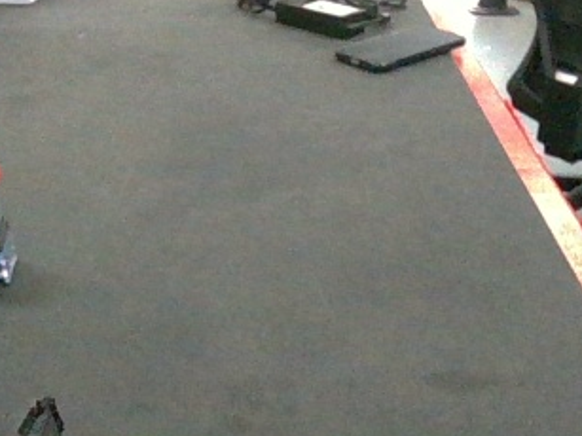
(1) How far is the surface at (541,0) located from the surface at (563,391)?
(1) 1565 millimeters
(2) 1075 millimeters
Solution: (1)
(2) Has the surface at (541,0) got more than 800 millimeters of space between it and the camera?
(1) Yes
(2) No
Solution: (1)
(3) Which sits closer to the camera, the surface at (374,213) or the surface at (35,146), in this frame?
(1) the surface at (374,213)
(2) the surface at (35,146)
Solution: (1)
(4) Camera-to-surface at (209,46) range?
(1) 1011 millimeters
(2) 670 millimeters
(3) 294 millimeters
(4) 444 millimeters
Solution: (1)
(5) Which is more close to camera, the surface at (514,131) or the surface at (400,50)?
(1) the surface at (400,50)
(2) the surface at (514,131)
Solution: (2)
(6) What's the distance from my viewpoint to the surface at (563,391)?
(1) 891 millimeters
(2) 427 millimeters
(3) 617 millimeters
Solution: (2)
